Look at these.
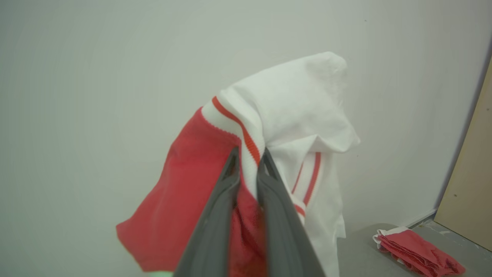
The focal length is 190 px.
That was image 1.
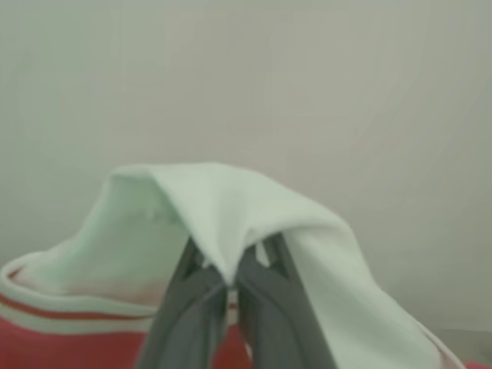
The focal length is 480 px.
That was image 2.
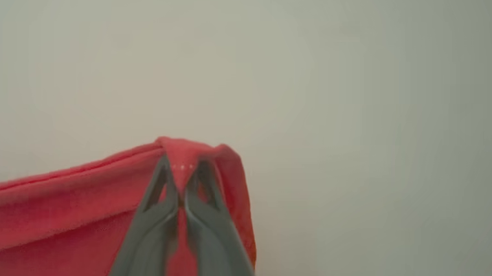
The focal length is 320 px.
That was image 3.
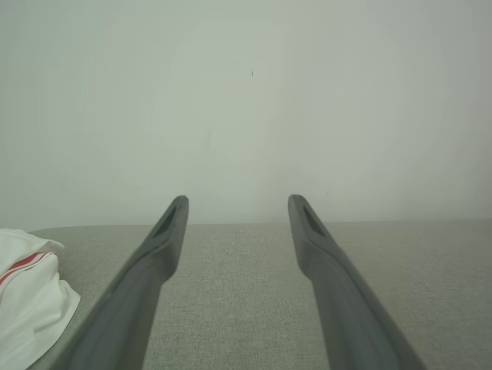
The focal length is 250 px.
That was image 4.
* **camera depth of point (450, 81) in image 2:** 0.565 metres
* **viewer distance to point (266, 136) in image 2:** 0.508 metres
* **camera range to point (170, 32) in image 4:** 0.456 metres
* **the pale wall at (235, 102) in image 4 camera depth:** 0.503 metres
